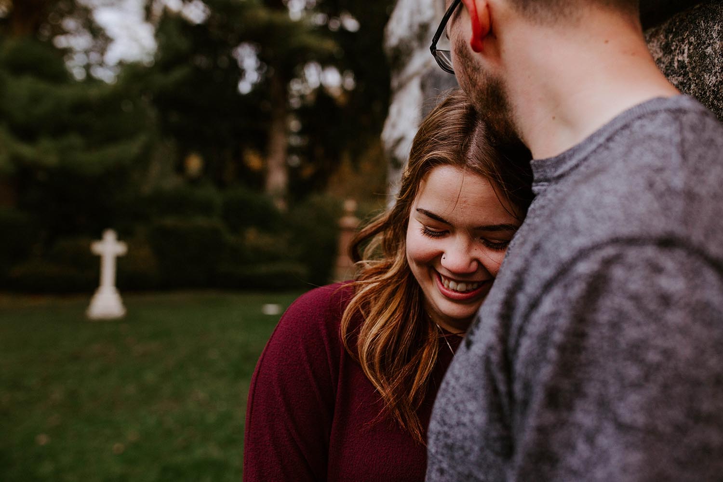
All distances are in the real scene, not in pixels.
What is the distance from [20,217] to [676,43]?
42.8 feet

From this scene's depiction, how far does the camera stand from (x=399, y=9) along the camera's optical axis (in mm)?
2811

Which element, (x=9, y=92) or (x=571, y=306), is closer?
(x=571, y=306)

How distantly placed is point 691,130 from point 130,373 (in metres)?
6.80

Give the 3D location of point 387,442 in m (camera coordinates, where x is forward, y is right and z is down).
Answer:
(1.35, 0.06, 0.48)

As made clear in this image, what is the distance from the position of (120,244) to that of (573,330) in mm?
10390

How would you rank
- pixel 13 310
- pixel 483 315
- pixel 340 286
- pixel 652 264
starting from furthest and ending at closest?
pixel 13 310
pixel 340 286
pixel 483 315
pixel 652 264

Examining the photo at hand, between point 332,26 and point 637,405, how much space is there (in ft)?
51.6

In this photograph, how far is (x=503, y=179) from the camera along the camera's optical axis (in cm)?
129

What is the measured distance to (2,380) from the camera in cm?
611

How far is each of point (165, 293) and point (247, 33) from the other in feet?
21.2

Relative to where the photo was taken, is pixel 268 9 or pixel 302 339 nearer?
pixel 302 339

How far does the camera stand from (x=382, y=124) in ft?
51.4

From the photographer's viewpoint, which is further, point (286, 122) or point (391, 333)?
point (286, 122)

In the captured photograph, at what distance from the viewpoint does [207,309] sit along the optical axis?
10.7 meters

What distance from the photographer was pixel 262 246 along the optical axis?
13.8 m

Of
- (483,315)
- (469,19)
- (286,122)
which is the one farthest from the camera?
(286,122)

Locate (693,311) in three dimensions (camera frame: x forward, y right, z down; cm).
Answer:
(58, 34, 7)

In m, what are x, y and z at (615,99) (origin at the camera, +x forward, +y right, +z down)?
(0.73, 0.33, -0.19)

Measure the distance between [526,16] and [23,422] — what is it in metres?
5.65

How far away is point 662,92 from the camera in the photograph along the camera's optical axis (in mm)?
732

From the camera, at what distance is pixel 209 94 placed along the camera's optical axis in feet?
48.9

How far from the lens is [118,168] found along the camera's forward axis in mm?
12578
